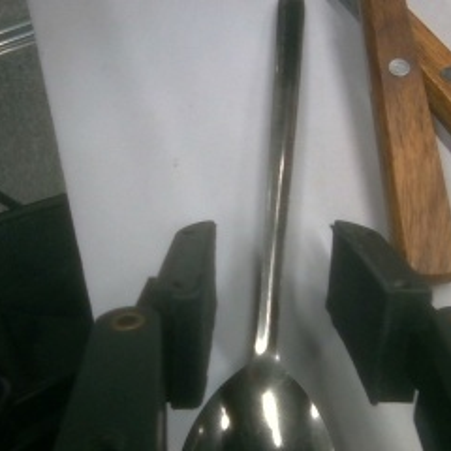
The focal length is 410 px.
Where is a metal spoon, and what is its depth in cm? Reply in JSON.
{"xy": [260, 416], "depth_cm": 7.8}
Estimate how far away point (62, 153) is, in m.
0.134
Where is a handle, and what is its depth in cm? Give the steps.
Pixel: (418, 203)
Edges: (379, 146), (433, 135)
Size in the image = sqrt((433 - 379)**2 + (146 - 135)**2) = 55 px
True size ~ 1.4 cm
Depth = focal length * true size / size in the image = 410 * 1.4 / 55 = 10.4 cm
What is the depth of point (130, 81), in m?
0.143
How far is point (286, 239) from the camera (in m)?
0.117
